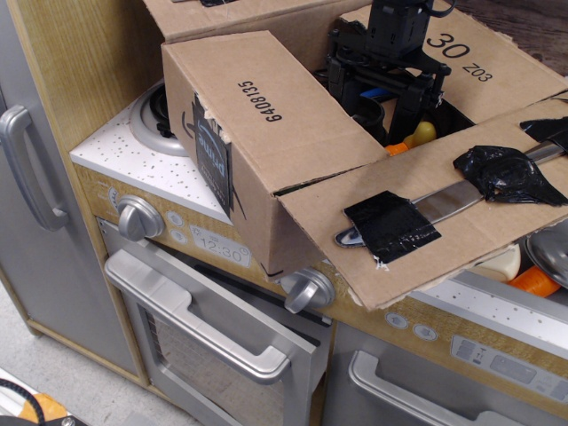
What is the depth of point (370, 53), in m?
0.40
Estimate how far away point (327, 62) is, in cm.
43.6
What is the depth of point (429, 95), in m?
0.39
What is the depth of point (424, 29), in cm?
40.9
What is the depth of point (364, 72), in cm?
41.8
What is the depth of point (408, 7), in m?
0.37
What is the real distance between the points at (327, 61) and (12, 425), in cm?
33.0
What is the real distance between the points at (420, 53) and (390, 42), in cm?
3.1
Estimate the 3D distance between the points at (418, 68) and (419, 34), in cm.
3.7
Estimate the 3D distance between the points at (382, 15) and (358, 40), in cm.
3.4
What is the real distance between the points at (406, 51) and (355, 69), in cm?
4.2
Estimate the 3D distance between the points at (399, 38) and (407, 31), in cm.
1.0
